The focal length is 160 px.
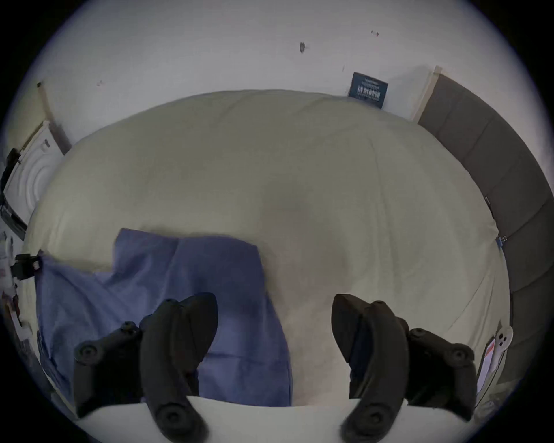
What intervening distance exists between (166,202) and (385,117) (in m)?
0.650

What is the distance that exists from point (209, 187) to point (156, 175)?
11.2 centimetres

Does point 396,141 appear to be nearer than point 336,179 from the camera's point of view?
No

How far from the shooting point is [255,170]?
216 mm

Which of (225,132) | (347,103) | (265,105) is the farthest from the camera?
(347,103)

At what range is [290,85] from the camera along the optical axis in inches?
19.80

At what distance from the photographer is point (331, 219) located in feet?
0.595

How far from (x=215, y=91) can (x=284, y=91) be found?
0.285 metres

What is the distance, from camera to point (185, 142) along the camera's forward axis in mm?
261

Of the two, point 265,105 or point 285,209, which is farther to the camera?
point 265,105

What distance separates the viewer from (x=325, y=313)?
5.15 inches

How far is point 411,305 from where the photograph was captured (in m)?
0.129

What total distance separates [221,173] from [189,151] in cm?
9.7

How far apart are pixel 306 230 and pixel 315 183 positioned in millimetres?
72

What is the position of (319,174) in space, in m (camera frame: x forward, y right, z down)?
(0.218, 0.059, -0.067)

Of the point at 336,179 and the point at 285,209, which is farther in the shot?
the point at 336,179

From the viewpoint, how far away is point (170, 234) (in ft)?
0.532

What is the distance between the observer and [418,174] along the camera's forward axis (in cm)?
24.1

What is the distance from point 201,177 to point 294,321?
0.687ft

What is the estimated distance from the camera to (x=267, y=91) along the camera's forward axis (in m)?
0.457

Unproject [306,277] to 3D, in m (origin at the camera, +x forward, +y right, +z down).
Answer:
(0.148, 0.028, 0.053)

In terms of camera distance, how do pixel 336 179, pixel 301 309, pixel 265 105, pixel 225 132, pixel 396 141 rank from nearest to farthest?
1. pixel 301 309
2. pixel 336 179
3. pixel 225 132
4. pixel 396 141
5. pixel 265 105

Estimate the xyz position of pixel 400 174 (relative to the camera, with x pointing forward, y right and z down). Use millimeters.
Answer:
(235, 225, -87)
